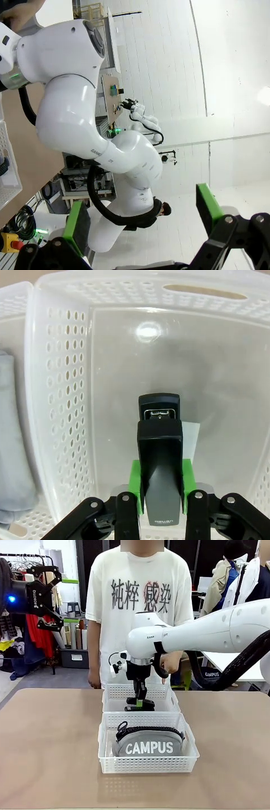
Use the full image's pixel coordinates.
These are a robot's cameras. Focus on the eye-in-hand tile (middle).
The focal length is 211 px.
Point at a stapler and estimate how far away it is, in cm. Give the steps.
Pixel: (159, 462)
Endpoints: (139, 460), (182, 458)
Apparent size = √((182 - 139)² + (460 - 458)²) = 43 px
Real size ≈ 2.5 cm
Depth = focal length × real size / apparent size = 211 × 2.5 / 43 = 12.3 cm
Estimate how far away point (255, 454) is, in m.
0.21
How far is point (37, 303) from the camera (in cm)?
10.3
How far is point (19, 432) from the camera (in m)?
0.21
